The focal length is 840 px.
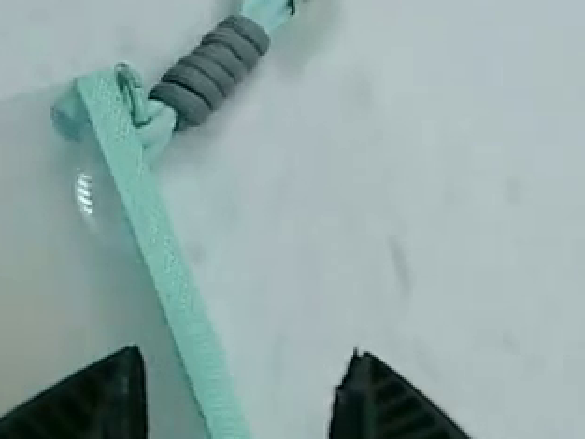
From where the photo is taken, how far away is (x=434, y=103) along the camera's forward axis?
0.793 feet

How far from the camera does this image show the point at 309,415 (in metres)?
0.21

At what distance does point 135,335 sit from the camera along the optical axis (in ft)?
0.70

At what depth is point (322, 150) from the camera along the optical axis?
23.5 cm

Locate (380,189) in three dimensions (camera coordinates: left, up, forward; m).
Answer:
(-0.023, 0.008, 0.231)

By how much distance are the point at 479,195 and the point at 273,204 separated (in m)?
0.05

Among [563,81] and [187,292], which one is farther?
[563,81]

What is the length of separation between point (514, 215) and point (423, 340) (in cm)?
4.3

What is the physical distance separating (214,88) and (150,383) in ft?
0.27

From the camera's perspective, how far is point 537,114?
0.24m

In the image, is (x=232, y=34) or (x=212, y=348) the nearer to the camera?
(x=212, y=348)

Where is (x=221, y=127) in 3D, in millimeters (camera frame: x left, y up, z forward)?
(20, 26, 236)

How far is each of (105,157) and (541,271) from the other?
116mm

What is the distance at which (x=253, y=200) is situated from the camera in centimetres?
22.9

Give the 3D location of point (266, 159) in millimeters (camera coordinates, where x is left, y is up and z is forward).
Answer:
(7, 17, 233)

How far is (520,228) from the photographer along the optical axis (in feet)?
0.75

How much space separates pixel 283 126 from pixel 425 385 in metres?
0.08

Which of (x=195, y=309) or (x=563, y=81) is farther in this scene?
(x=563, y=81)

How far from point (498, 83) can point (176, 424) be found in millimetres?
129

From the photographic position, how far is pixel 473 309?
0.722ft

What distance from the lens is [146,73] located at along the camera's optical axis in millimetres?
241
